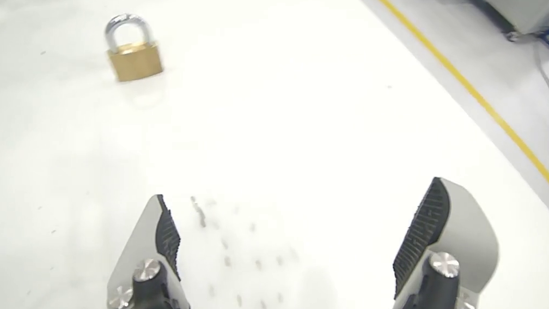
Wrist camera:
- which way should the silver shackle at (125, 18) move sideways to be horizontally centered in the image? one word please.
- right
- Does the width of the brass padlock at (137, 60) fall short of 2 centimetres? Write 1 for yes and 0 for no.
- 0
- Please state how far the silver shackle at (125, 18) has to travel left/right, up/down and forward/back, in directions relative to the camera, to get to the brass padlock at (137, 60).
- 0.0 centimetres right / 2.8 centimetres down / 2.2 centimetres forward
